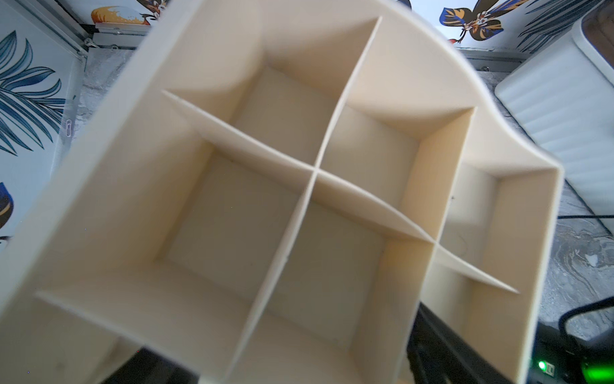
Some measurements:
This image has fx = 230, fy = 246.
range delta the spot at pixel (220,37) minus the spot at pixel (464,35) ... -318 mm
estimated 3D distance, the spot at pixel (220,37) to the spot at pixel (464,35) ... 499 mm
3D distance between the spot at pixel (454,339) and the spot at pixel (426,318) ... 11 mm
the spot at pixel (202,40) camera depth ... 77 mm
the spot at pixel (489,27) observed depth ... 388 mm
